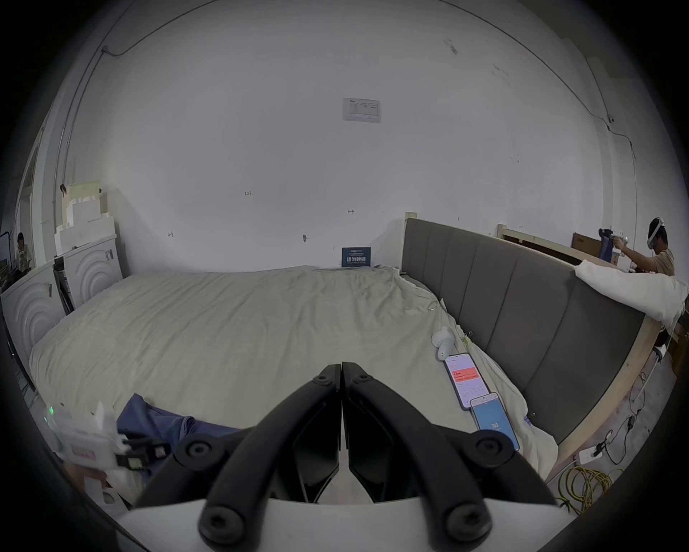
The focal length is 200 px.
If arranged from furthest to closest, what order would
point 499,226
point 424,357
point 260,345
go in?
point 499,226, point 260,345, point 424,357

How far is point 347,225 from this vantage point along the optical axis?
3.830 feet

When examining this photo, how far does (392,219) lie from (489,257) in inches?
31.14

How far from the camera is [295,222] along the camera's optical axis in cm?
113.3

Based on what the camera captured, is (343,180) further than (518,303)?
Yes

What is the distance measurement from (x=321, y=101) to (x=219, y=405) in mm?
1412

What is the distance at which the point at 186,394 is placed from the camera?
0.322 m

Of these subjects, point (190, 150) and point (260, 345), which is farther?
point (190, 150)

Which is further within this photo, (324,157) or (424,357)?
(324,157)

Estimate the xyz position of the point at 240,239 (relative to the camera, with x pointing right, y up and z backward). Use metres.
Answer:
(-0.634, 0.228, -1.127)

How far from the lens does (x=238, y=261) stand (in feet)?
3.837

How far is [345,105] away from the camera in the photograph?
0.914 meters

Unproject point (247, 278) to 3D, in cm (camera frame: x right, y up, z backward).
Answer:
(-51.8, -0.9, -100.1)

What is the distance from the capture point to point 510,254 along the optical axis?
373 millimetres

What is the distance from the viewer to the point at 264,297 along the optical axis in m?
0.800

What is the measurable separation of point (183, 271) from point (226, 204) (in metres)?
0.591

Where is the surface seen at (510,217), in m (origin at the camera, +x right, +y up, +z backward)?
(1.312, 0.471, -1.224)

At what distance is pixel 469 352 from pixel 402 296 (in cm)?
36.2

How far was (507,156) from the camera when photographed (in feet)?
3.441

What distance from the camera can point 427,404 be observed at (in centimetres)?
34.9

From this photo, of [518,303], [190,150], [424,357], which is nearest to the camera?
[518,303]

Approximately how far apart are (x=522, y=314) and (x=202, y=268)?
158.0cm

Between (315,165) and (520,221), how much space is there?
1.652m
